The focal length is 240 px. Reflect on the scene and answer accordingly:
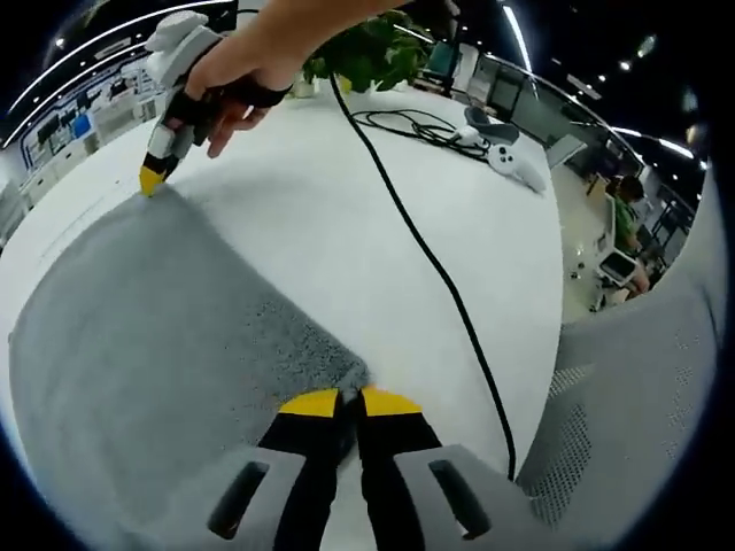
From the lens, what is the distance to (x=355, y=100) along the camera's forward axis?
57.9 cm

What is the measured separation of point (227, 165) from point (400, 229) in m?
0.239

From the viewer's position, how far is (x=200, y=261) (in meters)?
0.155

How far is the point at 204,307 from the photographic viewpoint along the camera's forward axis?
134 millimetres

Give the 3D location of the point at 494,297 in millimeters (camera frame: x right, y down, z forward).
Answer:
(115, 15, 186)

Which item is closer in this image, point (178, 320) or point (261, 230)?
point (178, 320)

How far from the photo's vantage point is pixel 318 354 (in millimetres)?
130

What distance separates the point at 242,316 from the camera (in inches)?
5.34

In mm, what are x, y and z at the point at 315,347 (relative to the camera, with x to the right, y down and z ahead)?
(-25, 38, 132)

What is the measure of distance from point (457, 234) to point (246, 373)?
8.65 inches

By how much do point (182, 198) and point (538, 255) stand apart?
0.423 m

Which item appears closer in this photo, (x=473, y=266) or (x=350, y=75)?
(x=473, y=266)

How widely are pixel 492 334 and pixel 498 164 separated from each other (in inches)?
14.45

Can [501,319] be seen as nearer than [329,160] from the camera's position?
Yes

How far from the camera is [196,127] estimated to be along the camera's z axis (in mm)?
163

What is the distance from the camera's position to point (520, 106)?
3662 millimetres

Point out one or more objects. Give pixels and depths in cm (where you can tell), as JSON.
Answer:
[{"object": "black cable", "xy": [438, 268]}, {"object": "potted plant", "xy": [368, 53]}, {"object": "grey towel", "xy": [149, 333]}, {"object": "grey mesh chair", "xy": [643, 379]}, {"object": "white round table", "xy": [343, 231], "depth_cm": 20.7}]

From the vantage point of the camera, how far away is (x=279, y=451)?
0.194 feet
